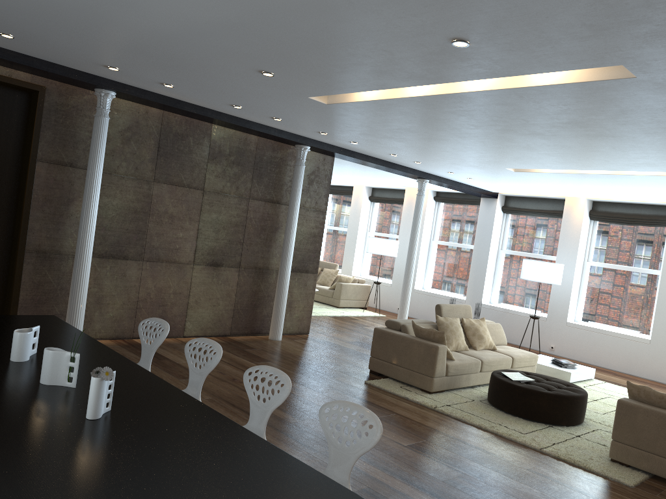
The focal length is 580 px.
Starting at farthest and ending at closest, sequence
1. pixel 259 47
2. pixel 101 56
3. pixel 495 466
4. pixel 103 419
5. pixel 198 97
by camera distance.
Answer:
pixel 198 97
pixel 101 56
pixel 495 466
pixel 259 47
pixel 103 419

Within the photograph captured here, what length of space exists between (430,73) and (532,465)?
3.32 metres

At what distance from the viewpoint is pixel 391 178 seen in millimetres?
12074

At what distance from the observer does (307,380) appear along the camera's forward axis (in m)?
6.52

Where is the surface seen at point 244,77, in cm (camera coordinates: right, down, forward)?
(-81, -159, 533)

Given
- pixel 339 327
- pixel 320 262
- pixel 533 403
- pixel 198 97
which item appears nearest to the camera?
pixel 533 403

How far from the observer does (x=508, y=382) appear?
6299 mm

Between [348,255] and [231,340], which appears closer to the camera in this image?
[231,340]

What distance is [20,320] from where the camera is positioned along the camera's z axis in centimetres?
421

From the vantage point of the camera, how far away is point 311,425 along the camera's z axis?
5.05 meters

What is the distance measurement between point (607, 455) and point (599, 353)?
546cm

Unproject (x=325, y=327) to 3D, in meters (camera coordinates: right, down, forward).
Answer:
(-0.13, 1.39, 10.26)

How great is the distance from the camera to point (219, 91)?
6101 mm

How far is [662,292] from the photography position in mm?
9695

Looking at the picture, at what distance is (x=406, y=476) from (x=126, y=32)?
3979 mm

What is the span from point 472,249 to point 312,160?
5271 millimetres

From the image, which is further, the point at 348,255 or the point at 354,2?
the point at 348,255

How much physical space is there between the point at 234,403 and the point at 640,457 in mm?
3616

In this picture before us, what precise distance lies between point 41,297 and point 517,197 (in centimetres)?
918

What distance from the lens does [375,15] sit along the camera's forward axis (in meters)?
3.39

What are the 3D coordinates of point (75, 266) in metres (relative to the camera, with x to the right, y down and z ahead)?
(-2.87, 0.19, 6.43)

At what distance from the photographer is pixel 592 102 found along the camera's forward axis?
4.53 metres

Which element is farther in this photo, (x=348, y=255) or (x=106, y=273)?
(x=348, y=255)
